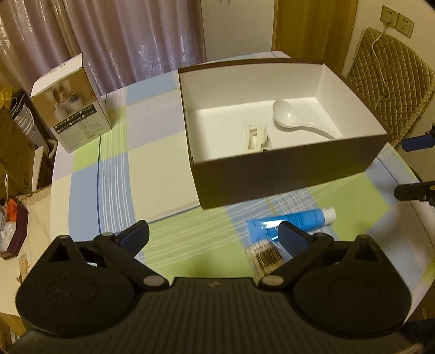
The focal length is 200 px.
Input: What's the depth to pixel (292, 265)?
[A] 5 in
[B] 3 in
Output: B
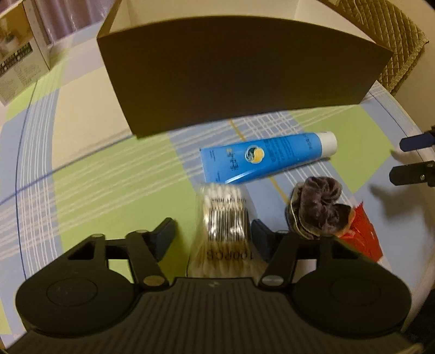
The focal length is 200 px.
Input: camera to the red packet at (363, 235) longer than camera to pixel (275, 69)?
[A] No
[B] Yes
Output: A
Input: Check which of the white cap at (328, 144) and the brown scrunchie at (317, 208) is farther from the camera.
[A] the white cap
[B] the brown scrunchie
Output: A
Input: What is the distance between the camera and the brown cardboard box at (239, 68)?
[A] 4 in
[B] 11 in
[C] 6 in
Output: C
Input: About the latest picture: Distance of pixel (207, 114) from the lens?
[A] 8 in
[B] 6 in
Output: A
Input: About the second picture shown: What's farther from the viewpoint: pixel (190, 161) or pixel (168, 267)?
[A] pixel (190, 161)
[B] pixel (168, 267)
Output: A
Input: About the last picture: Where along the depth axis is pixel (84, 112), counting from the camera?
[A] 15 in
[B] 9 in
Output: B
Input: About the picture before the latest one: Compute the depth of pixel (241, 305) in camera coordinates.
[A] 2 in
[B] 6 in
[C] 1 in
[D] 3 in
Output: A
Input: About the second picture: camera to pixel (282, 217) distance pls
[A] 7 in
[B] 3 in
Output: A
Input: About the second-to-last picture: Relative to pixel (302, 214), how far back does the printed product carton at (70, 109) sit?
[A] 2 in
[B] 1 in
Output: A
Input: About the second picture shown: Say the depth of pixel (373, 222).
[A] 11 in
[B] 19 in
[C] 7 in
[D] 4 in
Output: C
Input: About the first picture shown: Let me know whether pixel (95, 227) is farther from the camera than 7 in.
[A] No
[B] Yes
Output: B
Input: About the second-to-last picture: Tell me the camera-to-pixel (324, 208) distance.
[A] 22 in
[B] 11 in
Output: B
